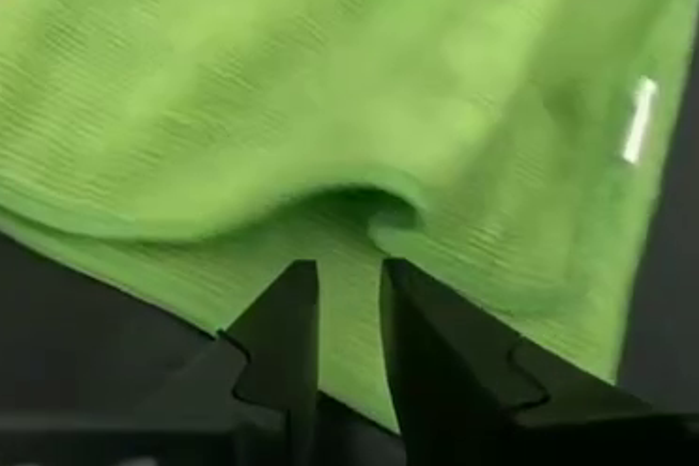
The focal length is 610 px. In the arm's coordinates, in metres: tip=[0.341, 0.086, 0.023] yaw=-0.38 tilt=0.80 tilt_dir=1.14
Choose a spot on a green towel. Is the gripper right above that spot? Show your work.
Green towel: pixel (299, 51)
Where the gripper would land: (335, 304)
Error right in the image ≈ -0.007 m
Error up in the image ≈ 0.058 m
Image right, in the arm's axes = (cos(yaw), sin(yaw)) = (cos(-0.38), sin(-0.38)) = (0.929, -0.371)
Image up, in the arm's axes = (-sin(yaw), cos(yaw)) = (0.371, 0.929)
Move = error right · image right + error up · image up = -0.007 · (0.929, -0.371) + 0.058 · (0.371, 0.929) = (0.015, 0.056) m
Target = tip + move = (0.341, 0.086) + (0.015, 0.056) = (0.356, 0.142) m
Length of the move = √(0.015² + 0.056²) = 0.058 m
Lined up (within 0.02 m)? 0.058 ≥ 0.02, so no
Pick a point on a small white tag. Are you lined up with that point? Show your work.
Small white tag: pixel (647, 89)
Where the gripper would land: (335, 304)
Error right in the image ≈ 0.083 m
Error up in the image ≈ 0.058 m
Image right, in the arm's axes = (cos(yaw), sin(yaw)) = (cos(-0.38), sin(-0.38)) = (0.929, -0.371)
Image up, in the arm's axes = (-sin(yaw), cos(yaw)) = (0.371, 0.929)
Move = error right · image right + error up · image up = 0.083 · (0.929, -0.371) + 0.058 · (0.371, 0.929) = (0.099, 0.023) m
Target = tip + move = (0.341, 0.086) + (0.099, 0.023) = (0.440, 0.109) m
Length of the move = √(0.099² + 0.023²) = 0.102 m
Lined up (within 0.02 m)? 0.102 ≥ 0.02, so no
